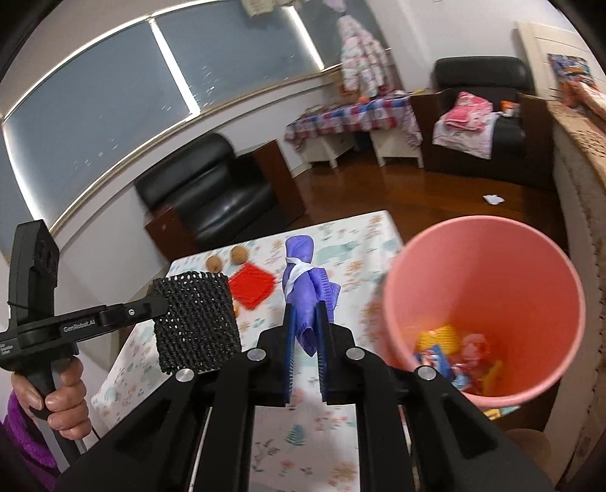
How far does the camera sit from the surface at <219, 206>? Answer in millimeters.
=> Roughly 1309 mm
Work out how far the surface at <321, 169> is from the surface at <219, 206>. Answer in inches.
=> Roughly 49.3 in
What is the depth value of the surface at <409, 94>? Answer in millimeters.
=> Roughly 1244 mm
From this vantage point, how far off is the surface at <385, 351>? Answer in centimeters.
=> Roughly 19.4 cm
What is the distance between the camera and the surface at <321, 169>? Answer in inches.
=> Roughly 87.2 in
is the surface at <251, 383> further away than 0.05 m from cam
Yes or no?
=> Yes
